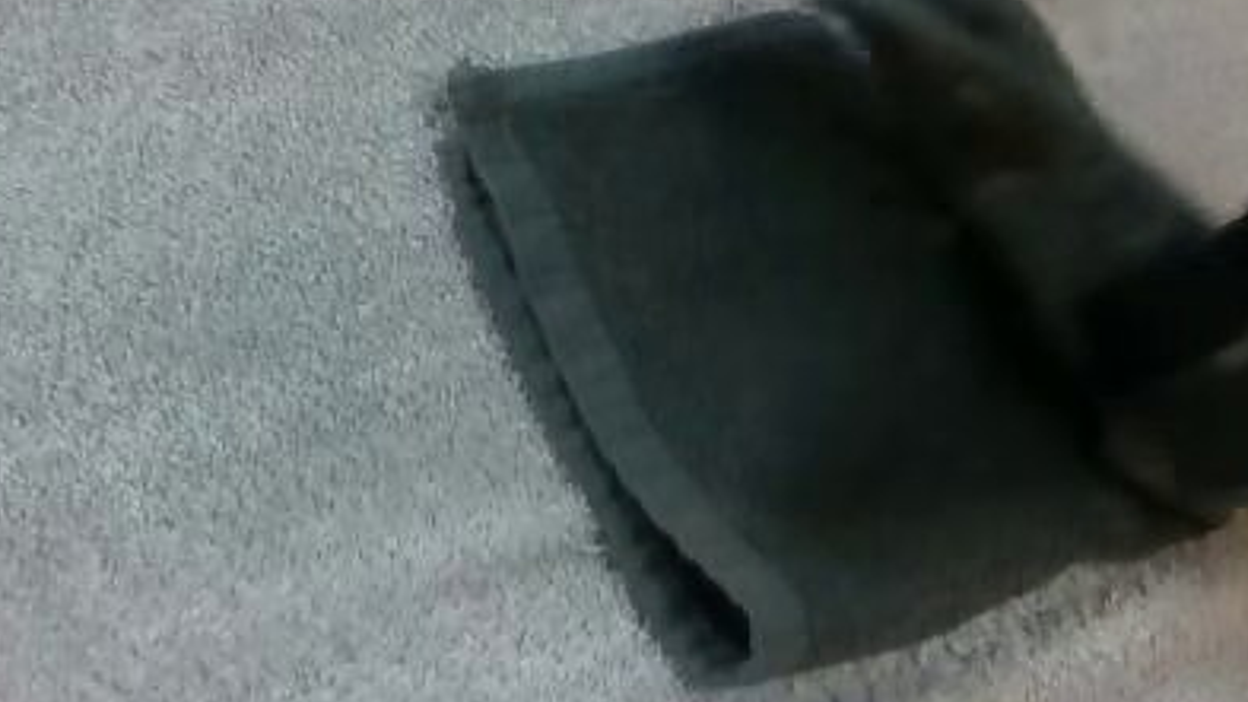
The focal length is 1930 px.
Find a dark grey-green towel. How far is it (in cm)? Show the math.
Position in the image: (824, 455)
Endpoints: (635, 47), (944, 631)
Apparent size = sqrt((944 - 635)^2 + (631 - 47)^2) = 661 px
Actual size ≈ 15.4 cm
Distance from the camera = focal length * actual size / apparent size = 1930 * 15.4 / 661 = 45.0 cm
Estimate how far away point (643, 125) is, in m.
0.448
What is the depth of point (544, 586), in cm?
41.0
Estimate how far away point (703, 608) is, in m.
0.423
